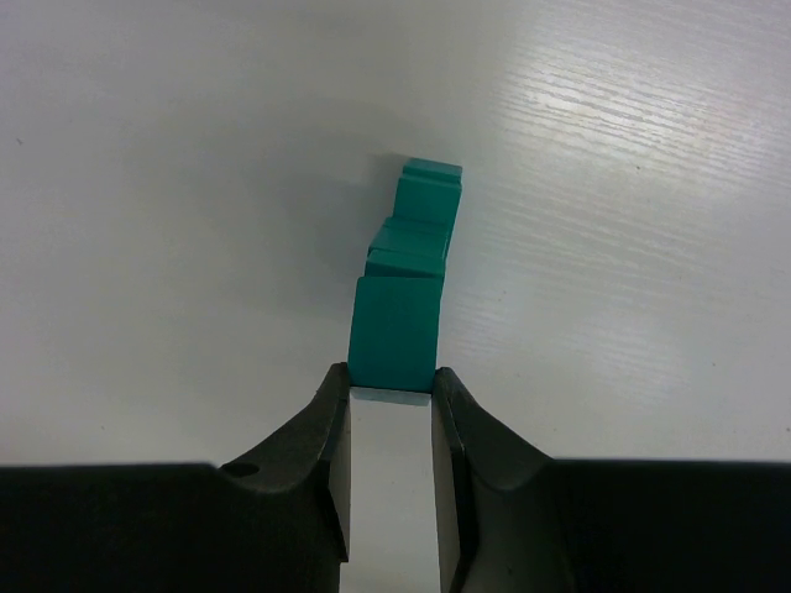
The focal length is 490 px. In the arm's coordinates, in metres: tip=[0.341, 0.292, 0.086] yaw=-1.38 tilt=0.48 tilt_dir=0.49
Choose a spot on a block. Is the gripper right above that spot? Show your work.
Block: pixel (397, 309)
Where the gripper would land: (395, 373)
Offset right in the picture ≈ 0.000 m
Offset up in the picture ≈ 0.018 m
Picture right, in the arm's axes = (cos(yaw), sin(yaw)) = (cos(-1.38), sin(-1.38)) = (0.190, -0.982)
Picture up, in the arm's axes = (-sin(yaw), cos(yaw)) = (0.982, 0.190)
Move = offset right · picture right + offset up · picture up = 0.000 · (0.190, -0.982) + 0.018 · (0.982, 0.190) = (0.018, 0.003) m
Goal = tip + move = (0.341, 0.292) + (0.018, 0.003) = (0.359, 0.295) m
Distance to move = √(0.018² + 0.003²) = 0.018 m
Lined up (within 0.02 m)? 0.018 < 0.02, so yes
